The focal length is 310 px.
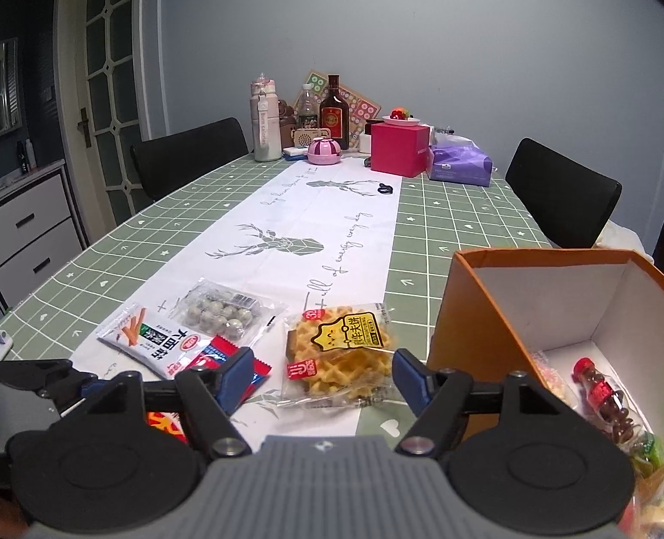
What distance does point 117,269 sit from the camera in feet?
1.291

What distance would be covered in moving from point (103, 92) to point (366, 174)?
160.5 centimetres

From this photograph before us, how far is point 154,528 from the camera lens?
29 mm

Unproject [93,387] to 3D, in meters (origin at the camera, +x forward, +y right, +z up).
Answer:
(0.166, -0.165, -0.081)

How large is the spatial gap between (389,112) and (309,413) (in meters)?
0.974

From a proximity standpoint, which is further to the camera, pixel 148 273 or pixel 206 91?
pixel 206 91

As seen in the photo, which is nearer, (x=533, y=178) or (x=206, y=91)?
(x=533, y=178)

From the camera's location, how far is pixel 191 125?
112.8 cm

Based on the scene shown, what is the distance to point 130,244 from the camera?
46.1 centimetres

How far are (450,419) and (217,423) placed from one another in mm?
53

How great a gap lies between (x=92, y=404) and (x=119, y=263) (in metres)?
0.441

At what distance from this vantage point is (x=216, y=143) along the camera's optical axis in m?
0.893

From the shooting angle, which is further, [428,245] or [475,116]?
[475,116]

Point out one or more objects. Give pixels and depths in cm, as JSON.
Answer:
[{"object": "waffle pack", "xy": [340, 353], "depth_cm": 22.6}]

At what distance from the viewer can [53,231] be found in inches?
54.26

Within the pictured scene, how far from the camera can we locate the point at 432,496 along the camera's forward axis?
0.039 m

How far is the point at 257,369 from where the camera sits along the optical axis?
0.248 meters

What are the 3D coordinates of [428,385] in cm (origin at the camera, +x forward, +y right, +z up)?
(9.9, 3.3, -3.8)
